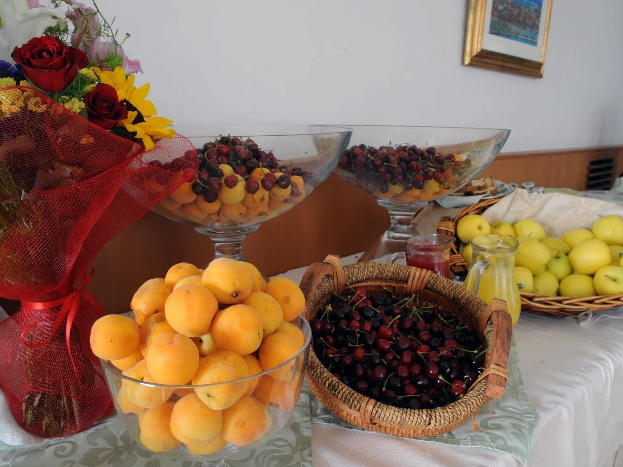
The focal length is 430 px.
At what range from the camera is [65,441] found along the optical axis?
0.45 meters

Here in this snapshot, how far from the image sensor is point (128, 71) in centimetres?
48

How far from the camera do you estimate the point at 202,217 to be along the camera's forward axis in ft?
2.00

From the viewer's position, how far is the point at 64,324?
448 mm

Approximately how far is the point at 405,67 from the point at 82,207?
3.29 ft

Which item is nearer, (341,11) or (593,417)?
(593,417)

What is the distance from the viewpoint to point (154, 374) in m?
0.31

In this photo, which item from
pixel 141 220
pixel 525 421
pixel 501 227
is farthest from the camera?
pixel 501 227

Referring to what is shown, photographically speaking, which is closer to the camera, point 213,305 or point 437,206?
point 213,305

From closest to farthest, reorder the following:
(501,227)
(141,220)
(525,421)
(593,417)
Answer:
(525,421), (593,417), (141,220), (501,227)

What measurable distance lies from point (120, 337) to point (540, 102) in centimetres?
183

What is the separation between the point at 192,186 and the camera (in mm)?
569

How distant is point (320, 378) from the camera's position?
1.47ft

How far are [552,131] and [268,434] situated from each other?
1.89 metres

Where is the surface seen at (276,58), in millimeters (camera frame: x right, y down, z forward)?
(-74, -370, 899)

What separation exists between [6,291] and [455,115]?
1280 millimetres

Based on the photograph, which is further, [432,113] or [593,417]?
[432,113]

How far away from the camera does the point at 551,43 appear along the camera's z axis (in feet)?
5.51

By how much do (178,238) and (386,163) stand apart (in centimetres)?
42

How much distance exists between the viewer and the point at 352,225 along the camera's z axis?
1098 mm

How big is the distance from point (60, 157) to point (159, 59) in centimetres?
44

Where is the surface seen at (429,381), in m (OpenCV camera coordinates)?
(0.13, 0.16, 0.47)

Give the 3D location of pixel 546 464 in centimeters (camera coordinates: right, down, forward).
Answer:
(28, 28, 51)
